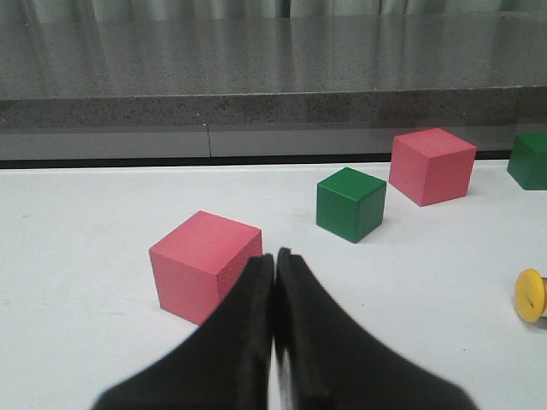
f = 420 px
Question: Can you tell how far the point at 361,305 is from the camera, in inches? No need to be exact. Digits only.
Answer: 13

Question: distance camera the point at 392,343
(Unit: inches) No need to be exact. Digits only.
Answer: 12

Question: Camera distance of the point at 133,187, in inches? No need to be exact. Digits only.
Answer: 20

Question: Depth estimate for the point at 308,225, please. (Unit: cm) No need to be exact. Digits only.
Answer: 43

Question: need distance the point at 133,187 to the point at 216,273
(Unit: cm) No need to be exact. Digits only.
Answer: 28

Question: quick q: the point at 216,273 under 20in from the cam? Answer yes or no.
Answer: Yes.

